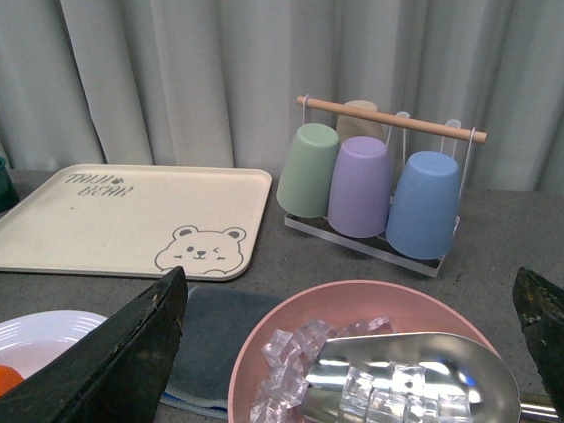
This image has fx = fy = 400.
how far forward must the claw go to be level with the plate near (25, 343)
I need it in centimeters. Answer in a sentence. Measured along the approach axis, the fingertips are short of the plate near (25, 343) by 18.7 centimeters.
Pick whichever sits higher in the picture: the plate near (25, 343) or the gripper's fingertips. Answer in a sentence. The gripper's fingertips are higher in the picture.
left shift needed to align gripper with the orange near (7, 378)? yes
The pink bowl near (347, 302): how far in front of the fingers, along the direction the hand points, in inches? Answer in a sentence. The along-axis distance from the fingertips to the pink bowl near (347, 302) works out to 7.4 inches.
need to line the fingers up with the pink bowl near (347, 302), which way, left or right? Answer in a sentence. Relative to my fingers, the pink bowl near (347, 302) is on my right.
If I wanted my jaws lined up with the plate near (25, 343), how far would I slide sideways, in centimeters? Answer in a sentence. The left/right gap between the gripper fingers and the plate near (25, 343) measures 29.3 centimeters left.
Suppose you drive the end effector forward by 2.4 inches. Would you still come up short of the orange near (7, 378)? yes
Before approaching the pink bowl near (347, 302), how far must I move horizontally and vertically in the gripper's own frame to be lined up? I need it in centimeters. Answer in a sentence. The sideways and vertical offset from the gripper's axis to the pink bowl near (347, 302) is 2.6 centimeters right and 20.3 centimeters down.
